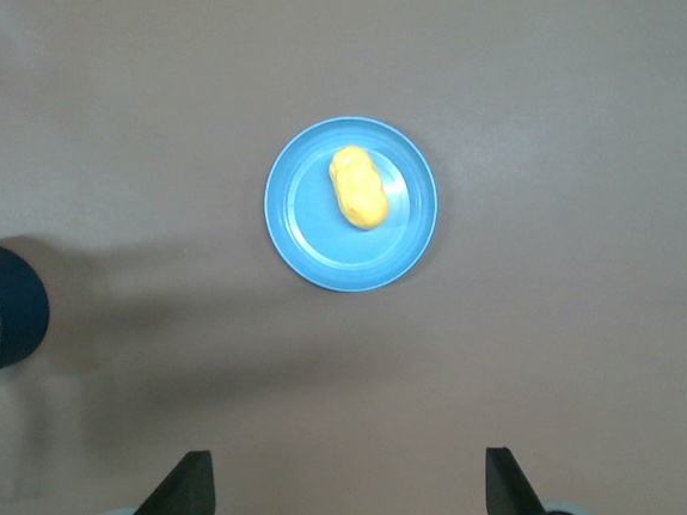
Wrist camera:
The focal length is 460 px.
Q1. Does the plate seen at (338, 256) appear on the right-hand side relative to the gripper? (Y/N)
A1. N

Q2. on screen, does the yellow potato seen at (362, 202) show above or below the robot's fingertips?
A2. above

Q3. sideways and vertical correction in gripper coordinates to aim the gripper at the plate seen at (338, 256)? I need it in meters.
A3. left: 0.035, up: 0.053

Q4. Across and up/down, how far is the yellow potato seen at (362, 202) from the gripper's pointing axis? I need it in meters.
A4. left: 0.005, up: 0.113

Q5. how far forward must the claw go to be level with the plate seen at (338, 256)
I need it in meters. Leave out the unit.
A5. 0.398

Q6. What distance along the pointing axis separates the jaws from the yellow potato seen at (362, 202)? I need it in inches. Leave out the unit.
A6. 14.0

